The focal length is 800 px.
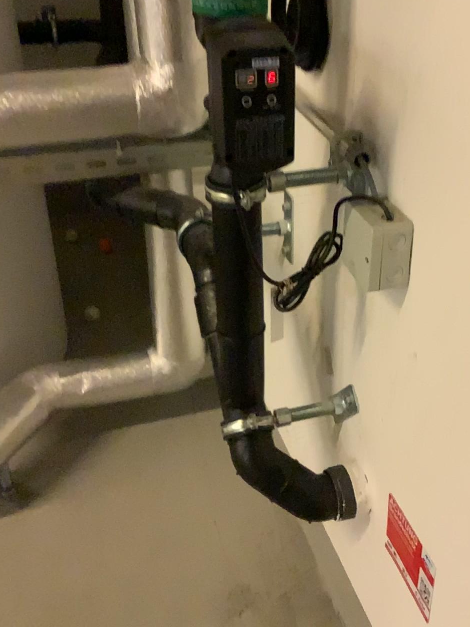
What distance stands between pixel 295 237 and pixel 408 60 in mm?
356

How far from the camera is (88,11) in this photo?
2383 mm

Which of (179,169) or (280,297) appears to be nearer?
(280,297)

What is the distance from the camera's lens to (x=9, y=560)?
1518 mm

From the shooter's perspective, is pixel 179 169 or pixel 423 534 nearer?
pixel 423 534

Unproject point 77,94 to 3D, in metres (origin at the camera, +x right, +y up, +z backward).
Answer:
(-0.22, 0.31, -1.13)

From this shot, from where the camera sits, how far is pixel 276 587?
4.69ft

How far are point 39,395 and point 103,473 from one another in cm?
22

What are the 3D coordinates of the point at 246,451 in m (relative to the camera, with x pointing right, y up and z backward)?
(0.02, -0.19, -1.10)

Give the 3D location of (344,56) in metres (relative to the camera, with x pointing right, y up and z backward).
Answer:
(0.13, 0.31, -0.96)

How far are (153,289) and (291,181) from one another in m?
0.73

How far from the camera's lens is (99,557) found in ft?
4.97

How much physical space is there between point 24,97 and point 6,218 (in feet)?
1.67

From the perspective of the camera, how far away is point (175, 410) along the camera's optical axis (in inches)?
73.1

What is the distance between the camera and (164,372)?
66.6 inches

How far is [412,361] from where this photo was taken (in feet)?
2.96

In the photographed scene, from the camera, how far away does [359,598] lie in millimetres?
1248

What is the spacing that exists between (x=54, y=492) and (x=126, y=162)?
0.70 metres

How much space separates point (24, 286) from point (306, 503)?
2.92 feet

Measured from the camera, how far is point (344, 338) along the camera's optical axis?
111cm
